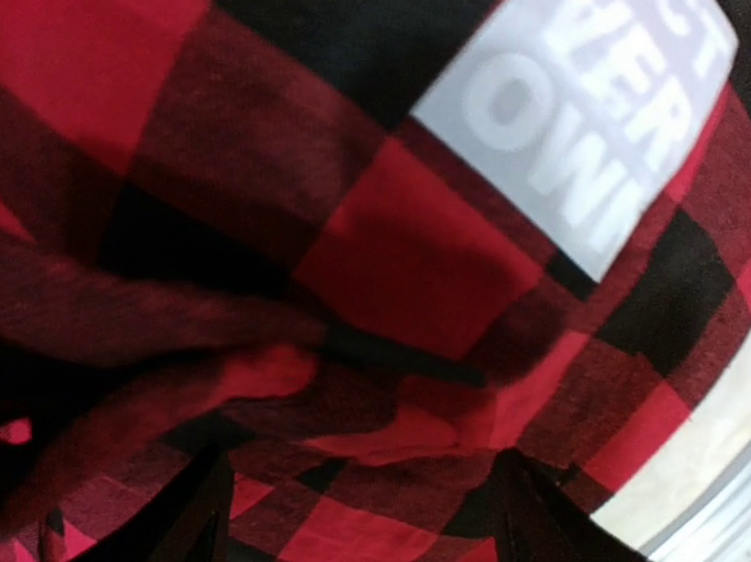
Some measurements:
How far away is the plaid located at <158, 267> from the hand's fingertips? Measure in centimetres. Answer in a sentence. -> The plaid located at <158, 267> lies roughly 6 cm from the fingertips.
